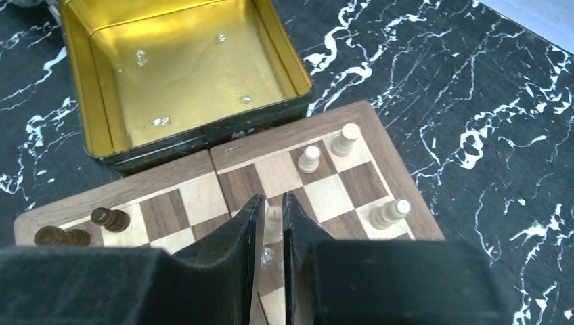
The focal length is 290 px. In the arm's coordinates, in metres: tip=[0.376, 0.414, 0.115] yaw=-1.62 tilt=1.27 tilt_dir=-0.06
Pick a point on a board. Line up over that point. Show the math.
Board: at (206, 183)
Going straight down, the gripper lands at: (271, 226)
Gap right in the picture ≈ -0.050 m
Gap up in the picture ≈ 0.033 m
Picture right, in the arm's axes = (cos(yaw), sin(yaw)) = (cos(-1.62), sin(-1.62)) = (-0.049, -0.999)
Picture up, in the arm's axes = (-sin(yaw), cos(yaw)) = (0.999, -0.049)
Move = gap right × picture right + gap up × picture up = -0.050 × (-0.049, -0.999) + 0.033 × (0.999, -0.049) = (0.035, 0.048) m
Target = tip + move = (0.376, 0.414) + (0.035, 0.048) = (0.411, 0.462) m
Distance to move = √(0.035² + 0.048²) = 0.059 m
Lined up already (within 0.02 m)? 0.059 ≥ 0.02, so no
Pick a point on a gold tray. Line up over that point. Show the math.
Gold tray: at (184, 62)
Going straight down, the gripper lands at: (271, 226)
Gap right in the picture ≈ -0.086 m
Gap up in the picture ≈ 0.161 m
Picture right, in the arm's axes = (cos(yaw), sin(yaw)) = (cos(-1.62), sin(-1.62)) = (-0.049, -0.999)
Picture up, in the arm's axes = (-sin(yaw), cos(yaw)) = (0.999, -0.049)
Move = gap right × picture right + gap up × picture up = -0.086 × (-0.049, -0.999) + 0.161 × (0.999, -0.049) = (0.165, 0.078) m
Target = tip + move = (0.376, 0.414) + (0.165, 0.078) = (0.541, 0.492) m
Distance to move = √(0.165² + 0.078²) = 0.183 m
Lined up already (within 0.02 m)? 0.183 ≥ 0.02, so no
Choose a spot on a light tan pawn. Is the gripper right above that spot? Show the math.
Light tan pawn: at (389, 213)
Going straight down, the gripper lands at: (271, 226)
Gap right in the picture ≈ 0.076 m
Gap up in the picture ≈ 0.003 m
Picture right, in the arm's axes = (cos(yaw), sin(yaw)) = (cos(-1.62), sin(-1.62)) = (-0.049, -0.999)
Picture up, in the arm's axes = (-sin(yaw), cos(yaw)) = (0.999, -0.049)
Move = gap right × picture right + gap up × picture up = 0.076 × (-0.049, -0.999) + 0.003 × (0.999, -0.049) = (-0.001, -0.076) m
Target = tip + move = (0.376, 0.414) + (-0.001, -0.076) = (0.375, 0.338) m
Distance to move = √((-0.001)² + (-0.076)²) = 0.076 m
Lined up (within 0.02 m)? 0.076 ≥ 0.02, so no
